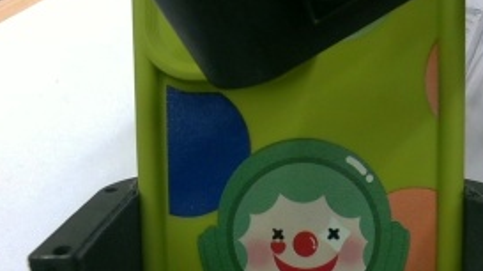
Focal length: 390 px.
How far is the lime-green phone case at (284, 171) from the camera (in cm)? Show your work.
Physical span: about 6.8 cm
Edges: (138, 171), (462, 171)
Span in pixels = 462 - 138 = 324 px
Depth = focal length * physical span / span in pixels = 390 * 6.8 / 324 = 8.2 cm
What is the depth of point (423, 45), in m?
0.079
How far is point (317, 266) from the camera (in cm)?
8.1
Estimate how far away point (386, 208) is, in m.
0.081
